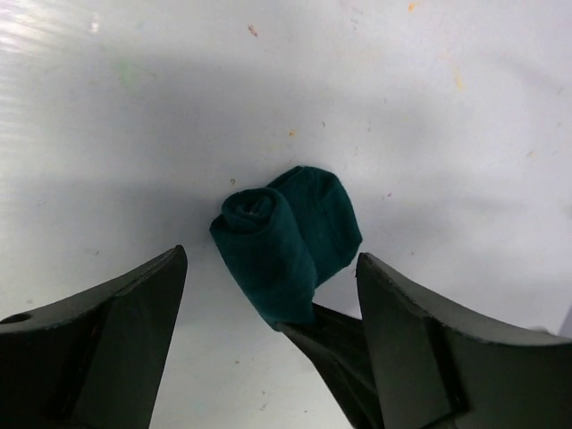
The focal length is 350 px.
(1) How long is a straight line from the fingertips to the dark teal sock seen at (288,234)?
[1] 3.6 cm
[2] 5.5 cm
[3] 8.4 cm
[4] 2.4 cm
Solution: [1]
